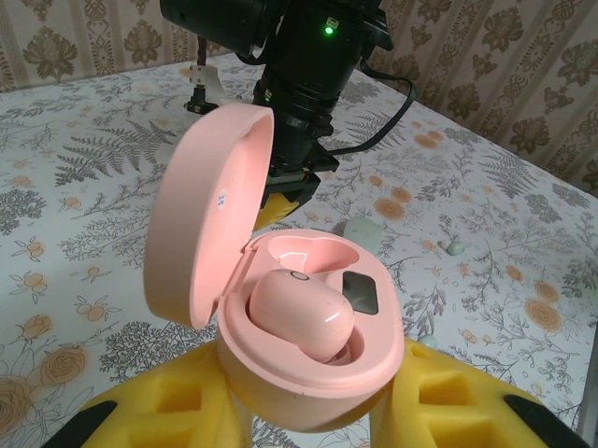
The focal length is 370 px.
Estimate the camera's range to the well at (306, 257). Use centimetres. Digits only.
10.7
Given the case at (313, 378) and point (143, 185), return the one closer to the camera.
case at (313, 378)
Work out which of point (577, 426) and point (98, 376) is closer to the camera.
point (98, 376)
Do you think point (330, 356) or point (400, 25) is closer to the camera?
point (330, 356)
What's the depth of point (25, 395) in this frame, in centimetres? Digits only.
23.6
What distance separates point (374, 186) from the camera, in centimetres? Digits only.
48.9
